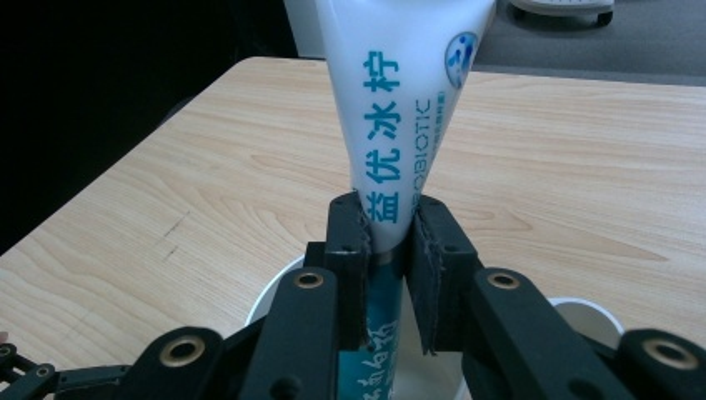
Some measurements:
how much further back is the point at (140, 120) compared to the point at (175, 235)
By about 100.2 cm.

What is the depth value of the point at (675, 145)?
It's about 26.2 cm away.

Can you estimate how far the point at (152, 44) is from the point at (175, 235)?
It comes to 121.4 cm.

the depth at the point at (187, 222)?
About 31.0 cm from the camera.

